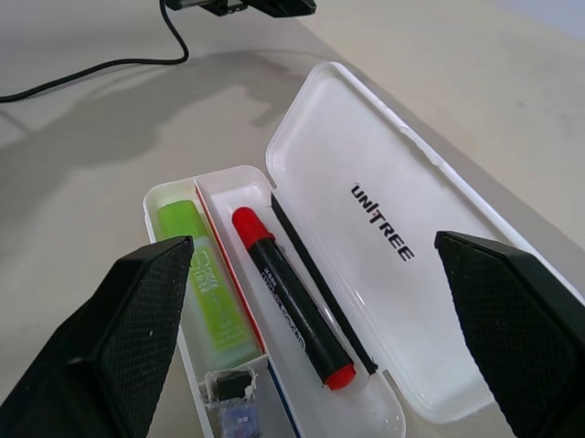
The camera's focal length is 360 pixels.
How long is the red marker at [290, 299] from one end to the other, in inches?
4.9 inches
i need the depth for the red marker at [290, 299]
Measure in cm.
20.2 centimetres
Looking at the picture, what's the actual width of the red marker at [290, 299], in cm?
1.7 centimetres
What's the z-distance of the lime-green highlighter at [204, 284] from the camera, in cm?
20.4 centimetres
